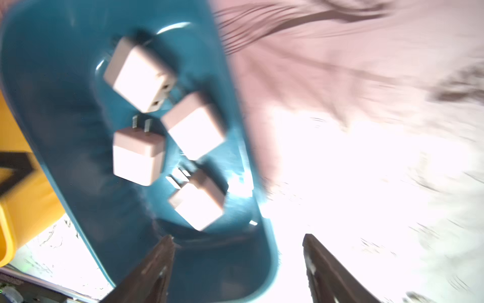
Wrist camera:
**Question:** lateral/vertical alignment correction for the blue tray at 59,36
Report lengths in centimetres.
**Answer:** Left: 15.1 cm, then up: 10.3 cm.

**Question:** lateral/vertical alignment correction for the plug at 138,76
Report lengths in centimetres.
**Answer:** Left: 8.6 cm, then up: 7.5 cm.

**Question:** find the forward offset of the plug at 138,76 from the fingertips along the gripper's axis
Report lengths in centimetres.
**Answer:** 9.2 cm.

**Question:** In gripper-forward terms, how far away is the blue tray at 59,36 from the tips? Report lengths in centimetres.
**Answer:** 10.2 cm.

